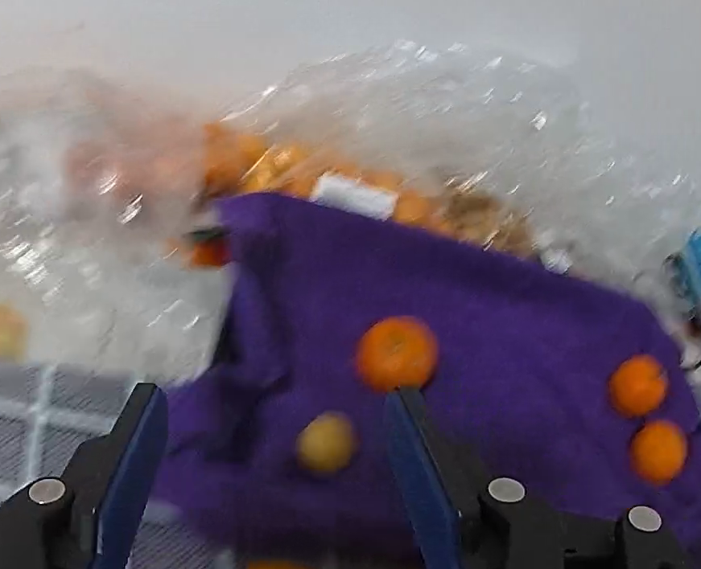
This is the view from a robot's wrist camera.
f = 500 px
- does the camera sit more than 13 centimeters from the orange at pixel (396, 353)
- yes
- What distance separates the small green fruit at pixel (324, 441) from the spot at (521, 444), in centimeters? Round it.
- Roughly 12 centimeters.
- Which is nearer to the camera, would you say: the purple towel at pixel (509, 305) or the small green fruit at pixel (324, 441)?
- The small green fruit is the nearer one.
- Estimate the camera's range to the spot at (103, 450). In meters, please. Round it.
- That's 0.08 meters.
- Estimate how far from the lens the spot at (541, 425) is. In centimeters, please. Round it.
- Approximately 27 centimeters.
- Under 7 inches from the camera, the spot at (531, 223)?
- no
